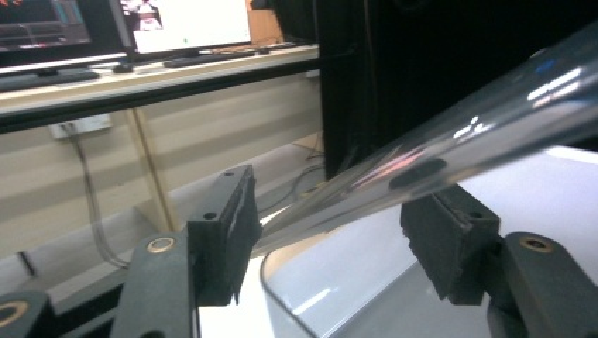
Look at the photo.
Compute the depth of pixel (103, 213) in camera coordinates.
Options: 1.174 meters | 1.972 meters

1.174 meters

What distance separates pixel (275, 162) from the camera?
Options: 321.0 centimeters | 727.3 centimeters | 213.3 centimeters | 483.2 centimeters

213.3 centimeters

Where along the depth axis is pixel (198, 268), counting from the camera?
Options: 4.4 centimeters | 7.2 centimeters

7.2 centimeters

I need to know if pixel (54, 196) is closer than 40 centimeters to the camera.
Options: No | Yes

No

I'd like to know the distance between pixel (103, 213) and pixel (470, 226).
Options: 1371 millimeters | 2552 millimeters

1371 millimeters

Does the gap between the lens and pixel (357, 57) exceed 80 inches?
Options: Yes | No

No

